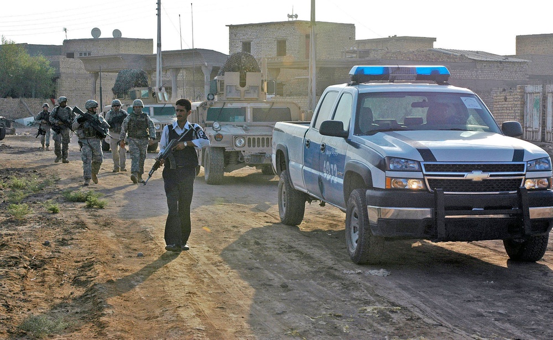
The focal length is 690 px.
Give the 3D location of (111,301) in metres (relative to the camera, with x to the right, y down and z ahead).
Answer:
(-1.31, 1.04, 5.48)

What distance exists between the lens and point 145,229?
8.96 m

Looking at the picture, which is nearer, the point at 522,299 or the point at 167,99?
the point at 522,299

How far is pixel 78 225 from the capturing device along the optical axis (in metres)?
9.26

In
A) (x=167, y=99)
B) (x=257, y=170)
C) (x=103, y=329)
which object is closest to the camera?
(x=103, y=329)

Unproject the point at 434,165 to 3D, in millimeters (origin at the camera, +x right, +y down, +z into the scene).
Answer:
(1378, -43, 5992)

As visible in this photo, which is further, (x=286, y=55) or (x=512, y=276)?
(x=286, y=55)

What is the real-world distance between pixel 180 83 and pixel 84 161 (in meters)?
36.1

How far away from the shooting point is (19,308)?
5426 mm

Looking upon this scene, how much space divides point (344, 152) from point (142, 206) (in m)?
5.06

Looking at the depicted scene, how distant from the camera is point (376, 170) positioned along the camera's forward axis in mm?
6211

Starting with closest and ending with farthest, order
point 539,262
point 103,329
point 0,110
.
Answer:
point 103,329 → point 539,262 → point 0,110

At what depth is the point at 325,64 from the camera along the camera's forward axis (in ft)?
126

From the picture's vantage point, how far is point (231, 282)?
611 cm

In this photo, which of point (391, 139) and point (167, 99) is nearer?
point (391, 139)

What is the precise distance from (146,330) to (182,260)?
2298 mm

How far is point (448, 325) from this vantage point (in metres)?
4.81

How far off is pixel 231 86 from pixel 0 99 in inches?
1454

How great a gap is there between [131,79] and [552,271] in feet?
88.9

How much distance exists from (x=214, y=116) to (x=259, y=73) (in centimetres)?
215

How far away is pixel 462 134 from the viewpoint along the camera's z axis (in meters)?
6.77

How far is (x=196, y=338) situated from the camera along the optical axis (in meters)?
4.52

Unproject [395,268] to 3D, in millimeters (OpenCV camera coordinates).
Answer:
(1139, 945, 6617)
